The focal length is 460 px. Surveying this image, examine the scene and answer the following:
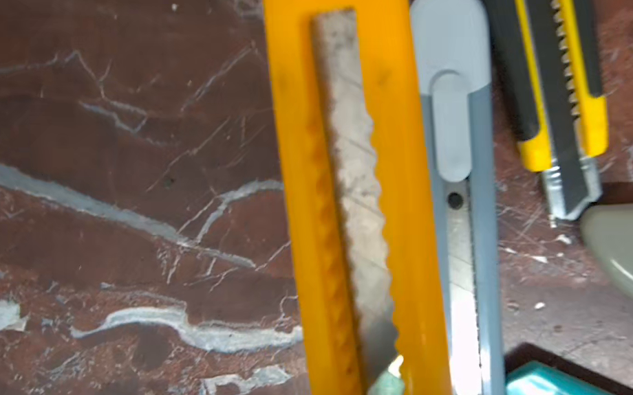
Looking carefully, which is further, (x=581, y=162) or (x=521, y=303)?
(x=521, y=303)

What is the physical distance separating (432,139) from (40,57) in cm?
14.3

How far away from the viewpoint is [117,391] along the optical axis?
0.204m

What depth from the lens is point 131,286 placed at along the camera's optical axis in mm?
195

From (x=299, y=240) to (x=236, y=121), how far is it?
10.5 cm

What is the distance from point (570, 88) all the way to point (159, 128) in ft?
0.479

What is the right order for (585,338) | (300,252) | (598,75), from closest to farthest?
(300,252), (598,75), (585,338)

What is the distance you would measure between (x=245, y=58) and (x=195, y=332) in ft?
0.329

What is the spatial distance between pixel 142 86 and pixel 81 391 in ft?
0.382

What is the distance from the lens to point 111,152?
18.7 cm

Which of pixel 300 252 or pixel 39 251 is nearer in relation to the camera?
pixel 300 252

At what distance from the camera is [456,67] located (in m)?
0.145

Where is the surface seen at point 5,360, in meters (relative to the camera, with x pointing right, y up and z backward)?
(-0.119, -0.060, -0.210)

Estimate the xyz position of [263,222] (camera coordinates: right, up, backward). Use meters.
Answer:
(-0.018, -0.008, -0.180)

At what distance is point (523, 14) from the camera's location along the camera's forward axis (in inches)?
5.41

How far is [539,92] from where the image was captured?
14.1 cm

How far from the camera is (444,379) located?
2.94 inches

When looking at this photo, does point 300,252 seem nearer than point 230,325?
Yes

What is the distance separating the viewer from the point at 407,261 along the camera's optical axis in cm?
7.2

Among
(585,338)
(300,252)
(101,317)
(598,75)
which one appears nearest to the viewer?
(300,252)

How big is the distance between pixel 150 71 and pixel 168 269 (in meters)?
0.069

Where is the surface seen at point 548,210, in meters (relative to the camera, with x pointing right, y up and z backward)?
(0.083, -0.004, -0.153)

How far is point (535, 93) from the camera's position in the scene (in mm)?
141
